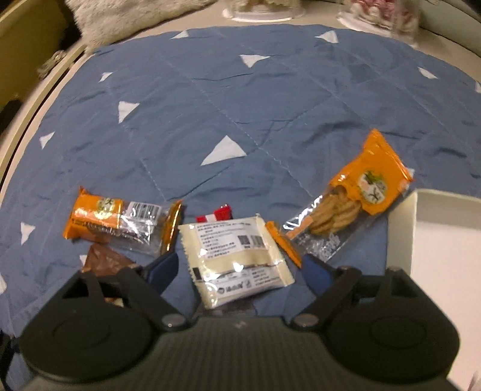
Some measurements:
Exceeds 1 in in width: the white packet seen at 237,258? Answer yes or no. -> yes
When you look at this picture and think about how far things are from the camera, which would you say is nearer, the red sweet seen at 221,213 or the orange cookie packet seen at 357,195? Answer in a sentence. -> Between the red sweet seen at 221,213 and the orange cookie packet seen at 357,195, the lens is nearest to the orange cookie packet.
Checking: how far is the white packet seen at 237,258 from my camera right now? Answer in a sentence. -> Along the camera's viewing axis, the white packet seen at 237,258 is 0.150 m out.
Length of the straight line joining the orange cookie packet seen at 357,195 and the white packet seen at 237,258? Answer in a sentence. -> In the real scene, the orange cookie packet seen at 357,195 and the white packet seen at 237,258 are separated by 0.097 m, point to point.
